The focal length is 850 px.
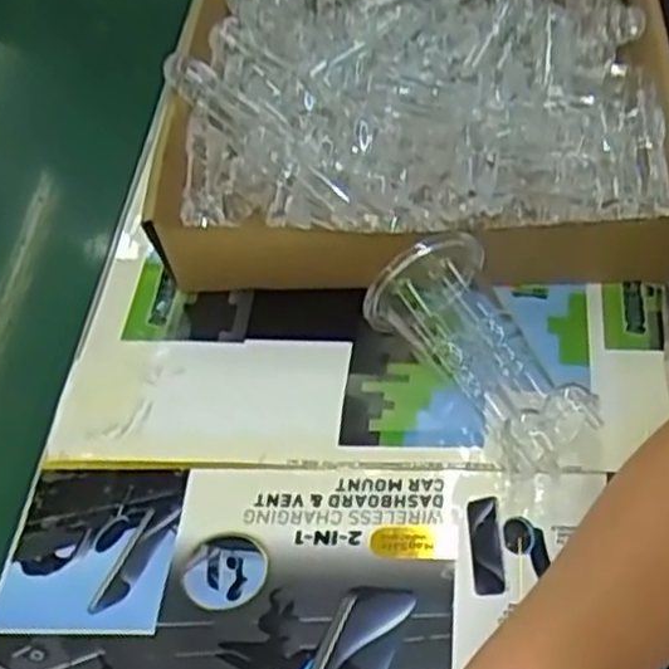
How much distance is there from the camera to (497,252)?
1.574ft

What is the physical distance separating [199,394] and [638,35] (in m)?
0.372

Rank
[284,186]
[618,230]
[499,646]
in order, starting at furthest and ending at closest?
[284,186]
[618,230]
[499,646]

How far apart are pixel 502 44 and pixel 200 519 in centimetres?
34.4

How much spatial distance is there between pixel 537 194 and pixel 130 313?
246 mm

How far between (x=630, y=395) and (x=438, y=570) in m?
0.153

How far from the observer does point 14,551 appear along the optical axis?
0.445m

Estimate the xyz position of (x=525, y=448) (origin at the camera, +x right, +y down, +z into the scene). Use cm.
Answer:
(8.8, 5.3, 38.7)

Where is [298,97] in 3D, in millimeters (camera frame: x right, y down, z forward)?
(-17, -128, 506)

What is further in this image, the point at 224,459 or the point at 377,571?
the point at 224,459

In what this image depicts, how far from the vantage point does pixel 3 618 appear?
1.379 ft

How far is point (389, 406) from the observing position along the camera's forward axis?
463mm

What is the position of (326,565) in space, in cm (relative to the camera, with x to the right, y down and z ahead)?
(-0.4, 11.3, 41.2)

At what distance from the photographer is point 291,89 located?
0.509 metres

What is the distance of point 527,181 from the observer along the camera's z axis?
459mm

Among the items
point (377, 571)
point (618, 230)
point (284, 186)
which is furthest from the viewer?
point (284, 186)

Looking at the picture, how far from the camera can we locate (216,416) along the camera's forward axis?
18.72 inches

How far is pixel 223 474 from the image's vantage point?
1.493 ft

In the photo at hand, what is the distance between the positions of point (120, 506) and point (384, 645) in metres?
0.159

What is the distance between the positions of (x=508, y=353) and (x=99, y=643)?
0.241 meters

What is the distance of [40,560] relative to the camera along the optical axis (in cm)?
43.9

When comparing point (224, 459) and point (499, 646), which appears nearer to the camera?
point (499, 646)

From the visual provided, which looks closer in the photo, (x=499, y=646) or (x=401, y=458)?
(x=499, y=646)
